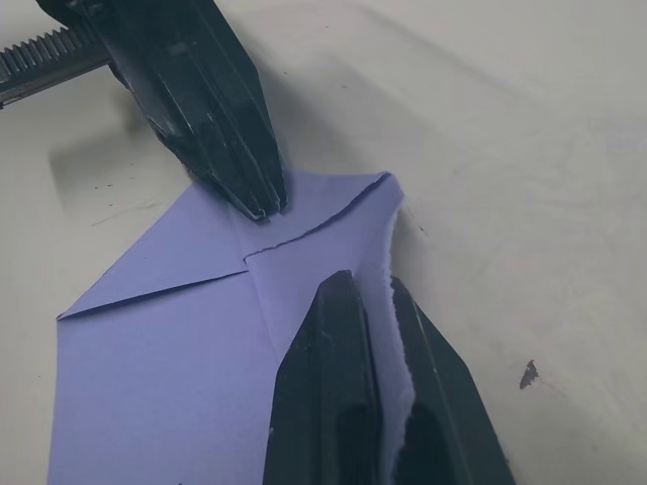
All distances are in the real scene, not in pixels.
Prompt: How far is point (527, 429) from point (291, 164)? A rough figure will do.
Response: 0.10 m.

Prompt: How far is point (305, 312) from point (606, 164)? A rough figure will do.
Response: 0.11 m.

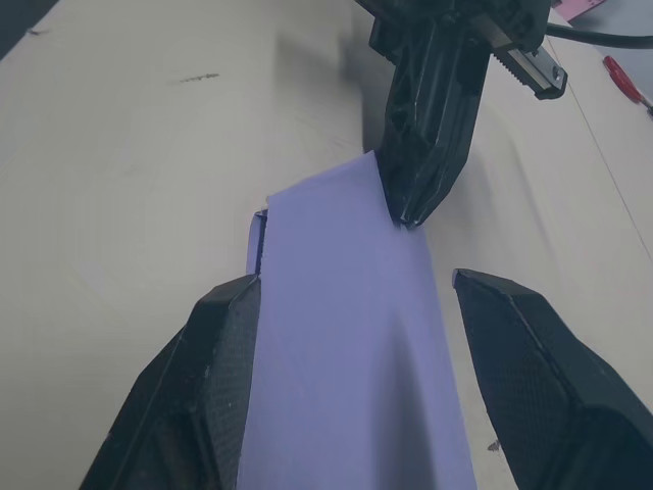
Prompt: How far is point (530, 235) from point (325, 296)? A rough figure will do.
Response: 0.16 m.

Prompt: How far is point (81, 398) from point (281, 176)? A rough figure will do.
Response: 0.09 m.

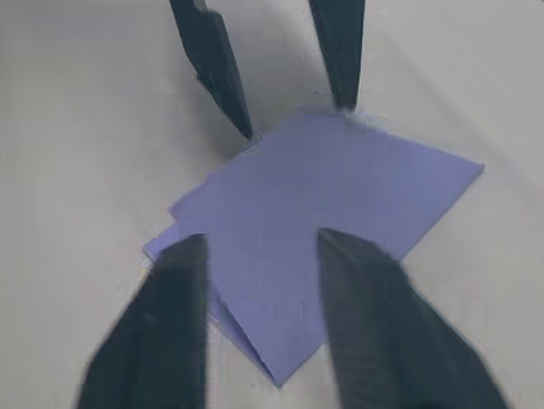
Prompt: How far is point (157, 203) from point (265, 386)? A rough figure will do.
Response: 0.09 m.

Prompt: How far is point (25, 74) from point (387, 147)? A rough figure will do.
Response: 0.18 m.

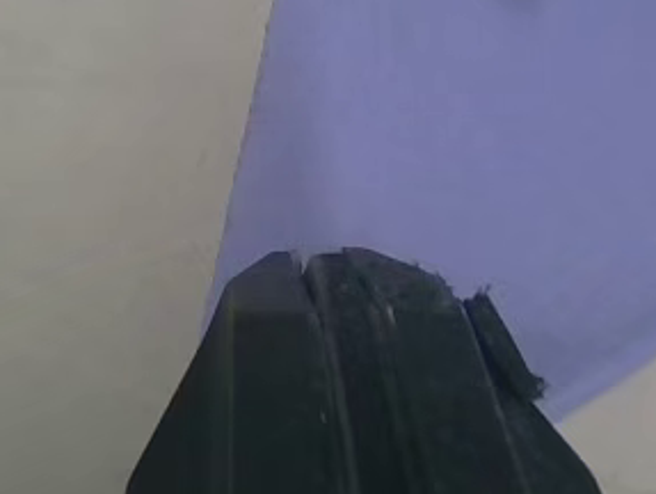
Prompt: How far is point (533, 222) from point (113, 106)? A rough figure will do.
Response: 0.05 m.

Prompt: How far is point (638, 241) from point (549, 83)? A rough figure will do.
Response: 0.02 m.

